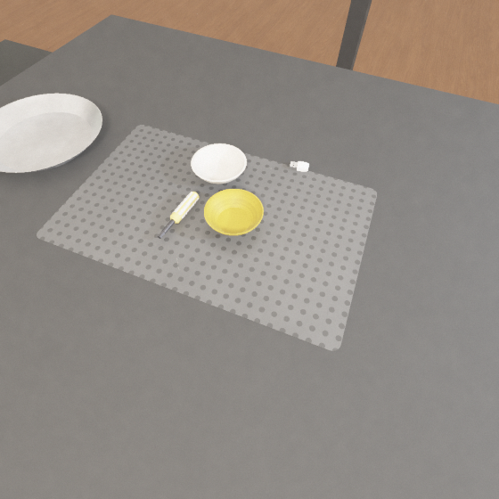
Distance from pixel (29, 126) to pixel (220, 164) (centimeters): 36
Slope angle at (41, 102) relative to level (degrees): 41
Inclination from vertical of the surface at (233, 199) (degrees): 40
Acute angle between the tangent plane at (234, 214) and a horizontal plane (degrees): 0
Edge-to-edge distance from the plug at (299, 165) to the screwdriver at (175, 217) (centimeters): 16
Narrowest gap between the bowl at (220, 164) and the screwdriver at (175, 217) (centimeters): 2
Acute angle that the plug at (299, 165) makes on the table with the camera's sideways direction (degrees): 12
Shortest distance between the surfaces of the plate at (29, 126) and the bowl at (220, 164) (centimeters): 17
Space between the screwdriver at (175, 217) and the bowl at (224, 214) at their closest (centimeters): 3
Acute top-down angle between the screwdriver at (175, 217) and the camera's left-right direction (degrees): 62
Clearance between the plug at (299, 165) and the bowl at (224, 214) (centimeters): 10
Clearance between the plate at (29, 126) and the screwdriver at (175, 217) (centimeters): 19
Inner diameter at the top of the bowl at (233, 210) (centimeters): 8
